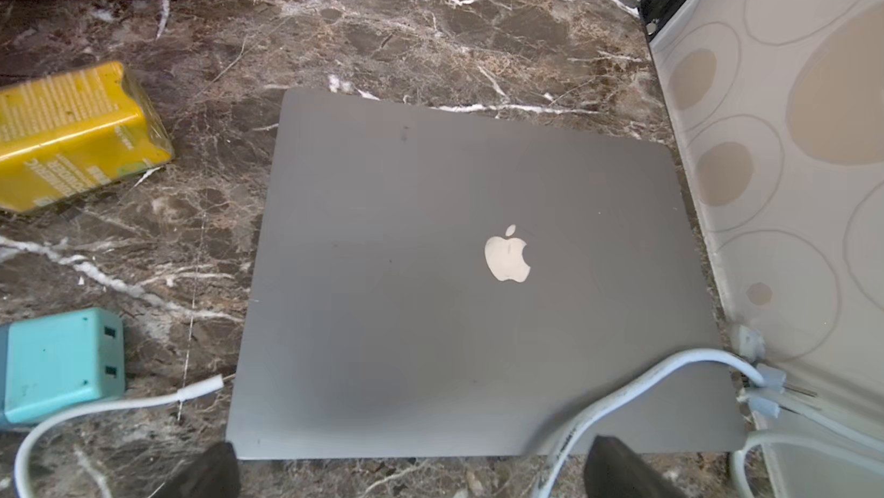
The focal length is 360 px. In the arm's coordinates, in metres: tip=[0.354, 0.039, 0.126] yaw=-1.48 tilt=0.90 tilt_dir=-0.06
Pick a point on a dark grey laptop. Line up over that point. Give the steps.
Dark grey laptop: at (404, 356)
Going straight down, the gripper lands at: (378, 441)
Offset right in the image ≈ 0.012 m
Offset up in the image ≈ 0.040 m
Image right, in the arm's axes = (cos(yaw), sin(yaw)) = (cos(-1.48), sin(-1.48)) = (0.091, -0.996)
Image up, in the arm's axes = (-sin(yaw), cos(yaw)) = (0.996, 0.091)
Move = offset right × image right + offset up × image up = 0.012 × (0.091, -0.996) + 0.040 × (0.996, 0.091) = (0.041, -0.008) m
Target = tip + move = (0.354, 0.039) + (0.041, -0.008) = (0.395, 0.031) m
Distance to move = √(0.041² + (-0.008)²) = 0.042 m
Lined up to begin with (within 0.02 m)? 0.042 ≥ 0.02, so no
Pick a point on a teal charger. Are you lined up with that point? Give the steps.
Teal charger: at (46, 365)
Going straight down, the gripper lands at: (378, 441)
Offset right in the image ≈ -0.151 m
Offset up in the image ≈ 0.028 m
Image right, in the arm's axes = (cos(yaw), sin(yaw)) = (cos(-1.48), sin(-1.48)) = (0.091, -0.996)
Image up, in the arm's axes = (-sin(yaw), cos(yaw)) = (0.996, 0.091)
Move = offset right × image right + offset up × image up = -0.151 × (0.091, -0.996) + 0.028 × (0.996, 0.091) = (0.014, 0.153) m
Target = tip + move = (0.354, 0.039) + (0.014, 0.153) = (0.368, 0.192) m
Distance to move = √(0.014² + 0.153²) = 0.154 m
Lined up (within 0.02 m)? 0.154 ≥ 0.02, so no
